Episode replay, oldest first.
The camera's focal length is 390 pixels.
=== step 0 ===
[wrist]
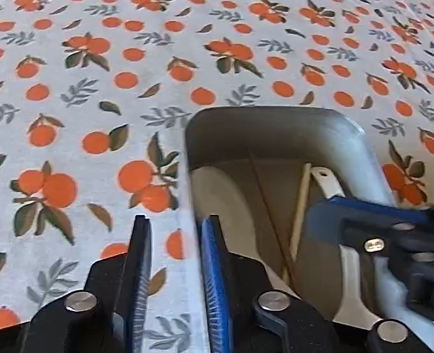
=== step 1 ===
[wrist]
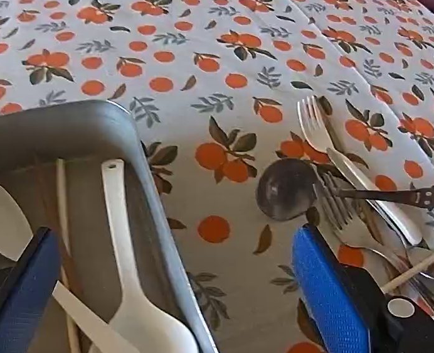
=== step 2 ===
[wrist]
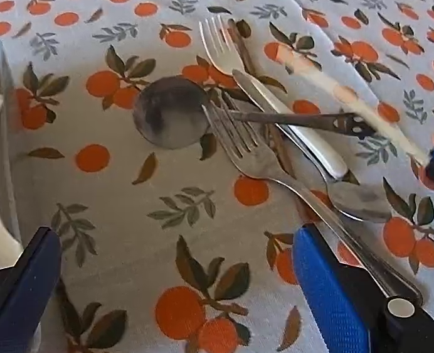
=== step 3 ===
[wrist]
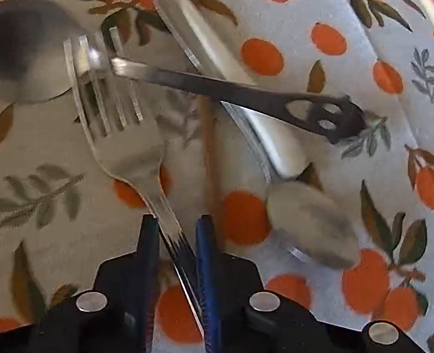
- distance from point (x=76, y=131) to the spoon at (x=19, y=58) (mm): 44
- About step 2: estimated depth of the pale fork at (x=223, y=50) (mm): 291
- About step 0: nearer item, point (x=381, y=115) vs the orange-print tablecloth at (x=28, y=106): orange-print tablecloth at (x=28, y=106)
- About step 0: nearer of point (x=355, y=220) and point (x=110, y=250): point (x=355, y=220)
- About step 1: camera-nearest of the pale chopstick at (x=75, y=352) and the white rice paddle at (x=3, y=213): pale chopstick
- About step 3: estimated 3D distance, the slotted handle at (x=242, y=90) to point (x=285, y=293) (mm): 79
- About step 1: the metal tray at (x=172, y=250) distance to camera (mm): 186
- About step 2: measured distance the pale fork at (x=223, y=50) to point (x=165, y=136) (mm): 100
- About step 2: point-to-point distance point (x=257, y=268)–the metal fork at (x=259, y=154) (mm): 75
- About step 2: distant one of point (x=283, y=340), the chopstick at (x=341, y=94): chopstick at (x=341, y=94)
